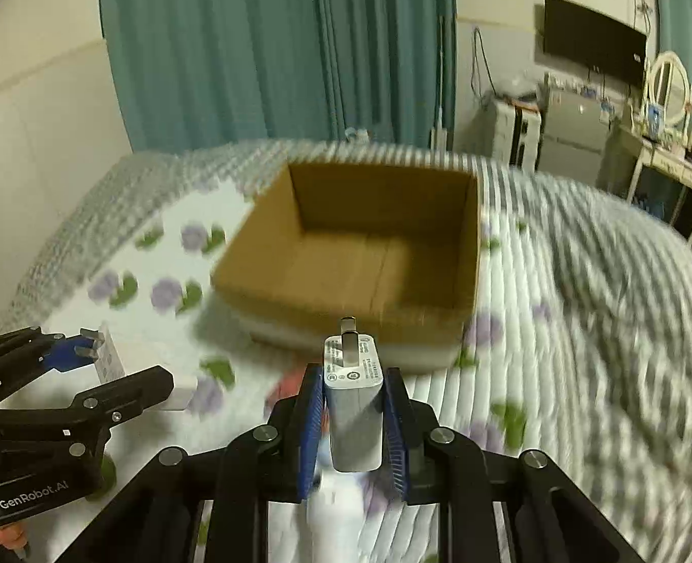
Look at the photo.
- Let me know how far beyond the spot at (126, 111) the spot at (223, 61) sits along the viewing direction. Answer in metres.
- 0.335 m
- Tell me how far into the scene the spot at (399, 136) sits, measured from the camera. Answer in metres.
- 2.095 m
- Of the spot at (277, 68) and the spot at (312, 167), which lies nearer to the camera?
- the spot at (312, 167)
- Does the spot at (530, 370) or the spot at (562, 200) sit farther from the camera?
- the spot at (562, 200)
